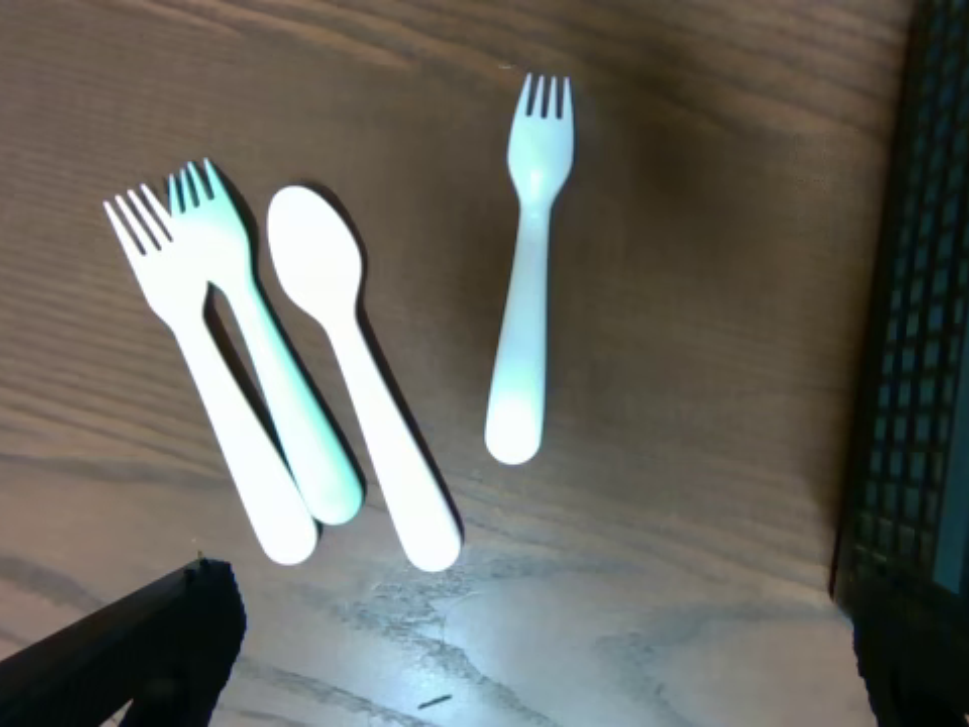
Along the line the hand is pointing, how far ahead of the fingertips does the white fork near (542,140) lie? Ignoring sideways offset, the white fork near (542,140) is ahead of the fingertips along the gripper's pointing direction by 20.4 centimetres.
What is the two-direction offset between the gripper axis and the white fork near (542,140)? To center the white fork near (542,140) on the tool axis, the gripper moves 0.3 centimetres right and 3.7 centimetres up.
